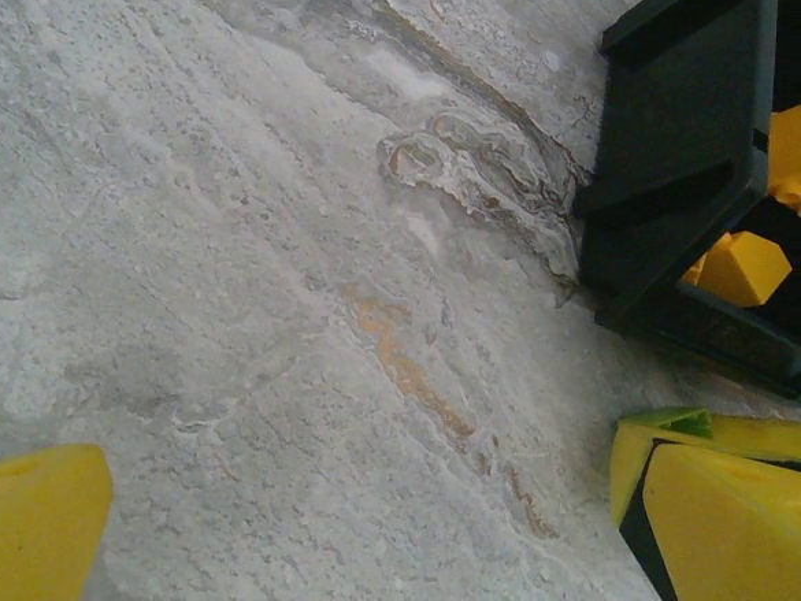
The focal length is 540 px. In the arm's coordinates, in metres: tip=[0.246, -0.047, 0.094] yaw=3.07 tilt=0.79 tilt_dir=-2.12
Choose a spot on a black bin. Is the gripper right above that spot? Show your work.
Black bin: pixel (705, 56)
Where the gripper would land: (265, 443)
Offset right in the image: about 0.149 m
Offset up in the image: about 0.140 m
Image right, in the arm's axes = (cos(yaw), sin(yaw)) = (cos(3.07), sin(3.07)) = (-0.997, 0.072)
Image up, in the arm's axes = (-sin(yaw), cos(yaw)) = (-0.072, -0.997)
Move = offset right * image right + offset up * image up = 0.149 * (-0.997, 0.072) + 0.140 * (-0.072, -0.997) = (-0.159, -0.129) m
New position = tip + move = (0.246, -0.047) + (-0.159, -0.129) = (0.087, -0.176) m
Distance to move = sqrt((-0.159)^2 + (-0.129)^2) = 0.205 m
Lined up (within 0.02 m)? 0.205 >= 0.02, so no
